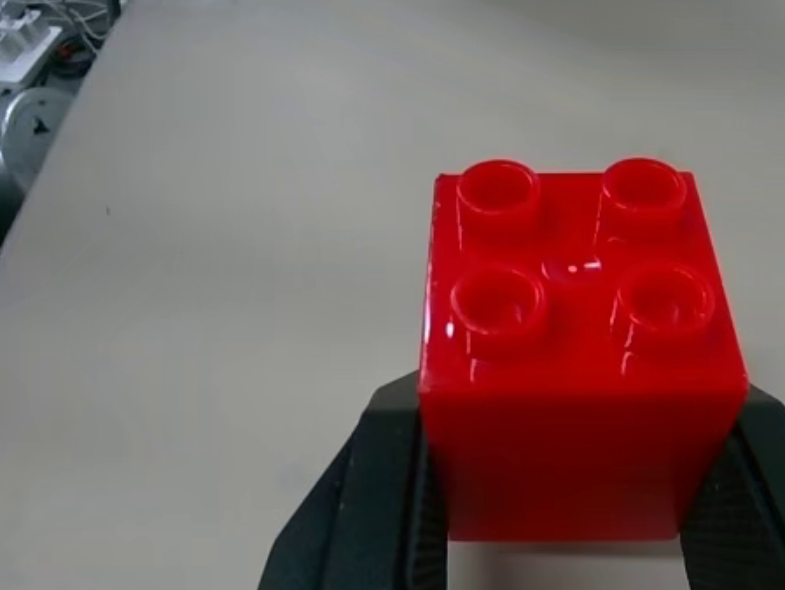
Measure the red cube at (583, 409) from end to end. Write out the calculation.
Real size ≈ 4.5 cm
Edge pixels: (583, 174), (583, 540)
Size in pixels = 540 − 174 = 366 px
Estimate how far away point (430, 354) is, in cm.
7.0
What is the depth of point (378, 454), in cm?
6.9
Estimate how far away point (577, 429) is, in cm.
7.1
